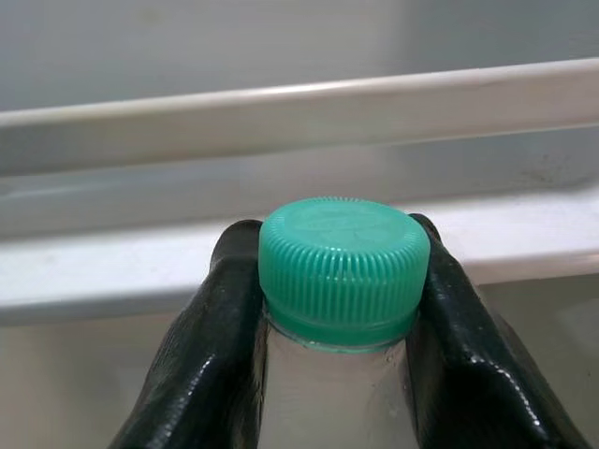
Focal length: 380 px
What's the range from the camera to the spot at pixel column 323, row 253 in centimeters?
approximately 6.1 cm
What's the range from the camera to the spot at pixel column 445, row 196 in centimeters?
approximately 12.9 cm
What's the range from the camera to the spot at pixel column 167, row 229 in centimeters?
approximately 12.3 cm
